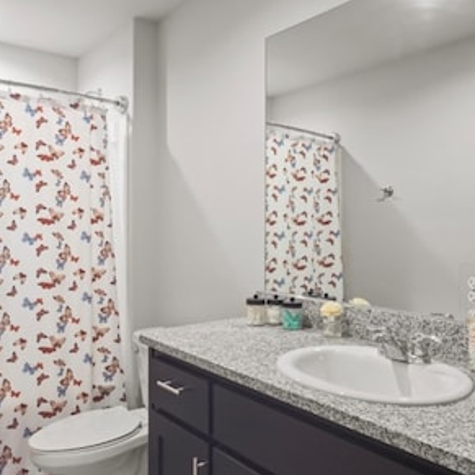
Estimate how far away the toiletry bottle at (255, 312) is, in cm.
200.8
